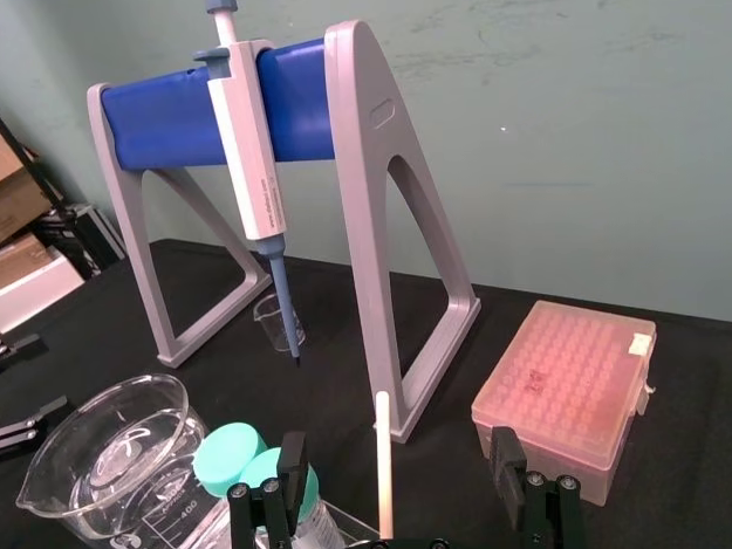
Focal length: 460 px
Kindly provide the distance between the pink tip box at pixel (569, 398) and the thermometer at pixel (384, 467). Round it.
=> 15cm
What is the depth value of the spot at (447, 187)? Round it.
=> 77cm
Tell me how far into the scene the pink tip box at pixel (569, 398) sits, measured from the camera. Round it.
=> 28cm
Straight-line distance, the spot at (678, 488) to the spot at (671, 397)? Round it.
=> 7cm
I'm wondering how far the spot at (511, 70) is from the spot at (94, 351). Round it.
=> 65cm
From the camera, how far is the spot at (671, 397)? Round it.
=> 32cm
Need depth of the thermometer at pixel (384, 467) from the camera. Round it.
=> 18cm
